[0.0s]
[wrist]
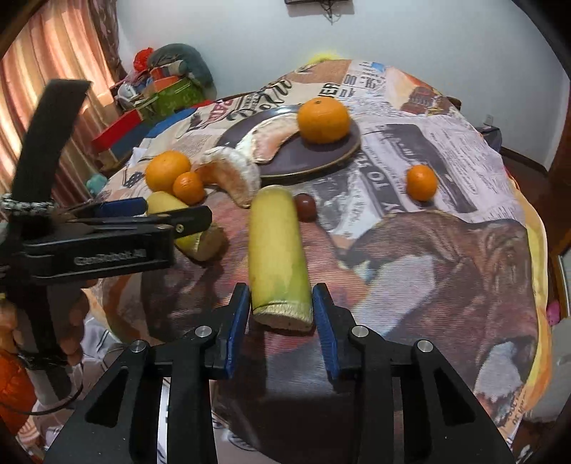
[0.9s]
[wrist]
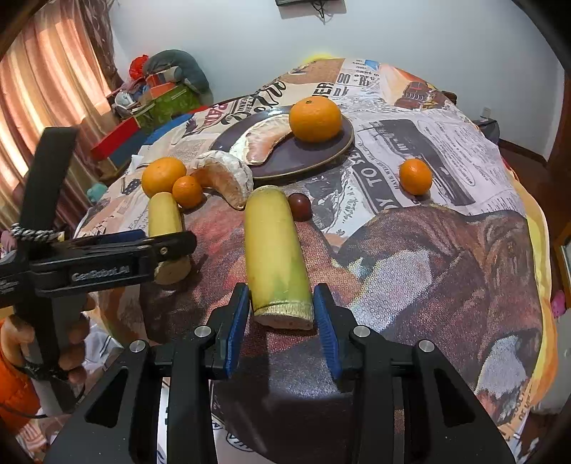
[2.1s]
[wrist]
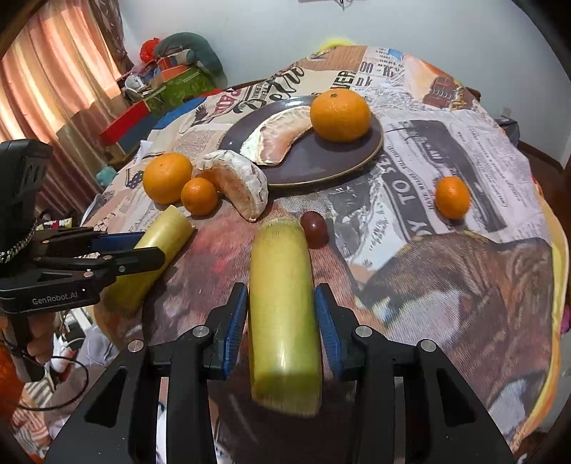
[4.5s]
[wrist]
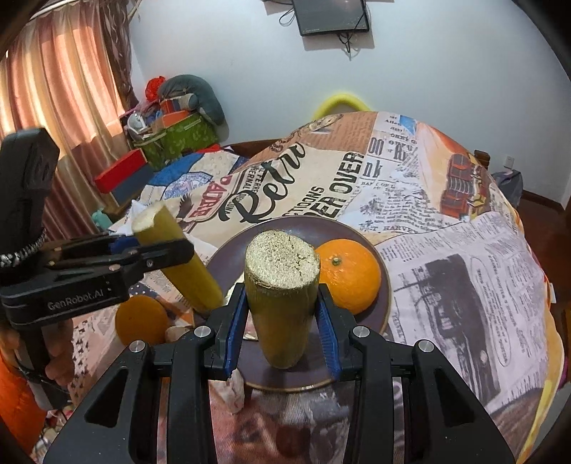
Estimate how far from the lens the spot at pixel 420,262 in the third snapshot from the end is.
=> 13.3 cm
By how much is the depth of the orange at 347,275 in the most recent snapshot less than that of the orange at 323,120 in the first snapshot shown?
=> 6.5 cm
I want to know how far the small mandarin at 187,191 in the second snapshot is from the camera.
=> 21.9 cm
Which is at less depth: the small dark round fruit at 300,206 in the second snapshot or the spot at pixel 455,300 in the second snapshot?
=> the spot at pixel 455,300 in the second snapshot
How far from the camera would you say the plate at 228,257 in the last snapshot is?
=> 25.0 cm
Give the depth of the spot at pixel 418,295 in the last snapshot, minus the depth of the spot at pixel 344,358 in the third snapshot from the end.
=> 10.9 cm
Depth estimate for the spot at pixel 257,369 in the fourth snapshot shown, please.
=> 15.8 cm
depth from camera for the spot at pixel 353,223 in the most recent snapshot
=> 28.4 cm
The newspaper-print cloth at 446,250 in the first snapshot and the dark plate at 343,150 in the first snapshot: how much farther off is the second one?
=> 9.0 cm
